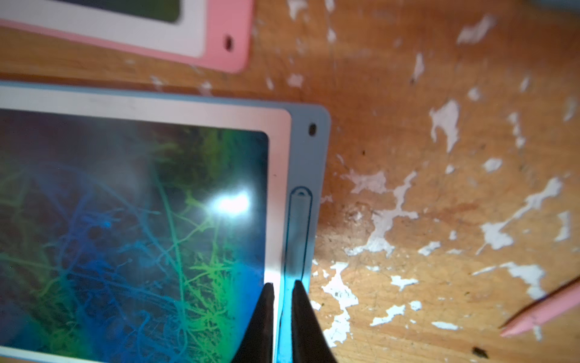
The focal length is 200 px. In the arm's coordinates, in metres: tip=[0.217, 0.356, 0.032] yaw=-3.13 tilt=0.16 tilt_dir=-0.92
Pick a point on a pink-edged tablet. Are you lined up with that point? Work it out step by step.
Pink-edged tablet: at (192, 32)
Spot straight below the gripper: (288, 268)
Gap right in the image ≈ -0.038 m
Gap up in the image ≈ 0.102 m
Image right, in the arm's axes = (cos(yaw), sin(yaw)) = (cos(-3.13), sin(-3.13)) = (-1.000, -0.012)
Image up, in the arm's axes = (-sin(yaw), cos(yaw)) = (0.012, -1.000)
Move = gap right · image right + gap up · image up = -0.038 · (-1.000, -0.012) + 0.102 · (0.012, -1.000) = (0.039, -0.102) m
Target = tip + move = (0.217, 0.356) + (0.039, -0.102) = (0.256, 0.254) m
Distance to move = √(0.039² + (-0.102)²) = 0.109 m
Lined up (within 0.02 m)? 0.109 ≥ 0.02, so no
